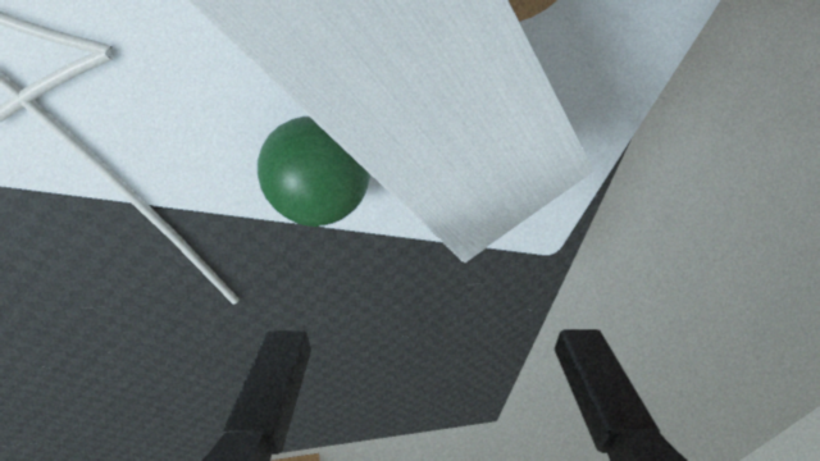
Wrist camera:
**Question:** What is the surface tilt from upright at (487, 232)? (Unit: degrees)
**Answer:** 90

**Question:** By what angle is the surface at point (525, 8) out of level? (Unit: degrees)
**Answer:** 0

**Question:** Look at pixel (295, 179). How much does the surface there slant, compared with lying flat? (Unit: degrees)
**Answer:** 24

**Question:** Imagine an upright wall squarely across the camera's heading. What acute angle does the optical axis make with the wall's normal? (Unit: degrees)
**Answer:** 53

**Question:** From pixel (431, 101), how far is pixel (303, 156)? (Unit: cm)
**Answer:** 10

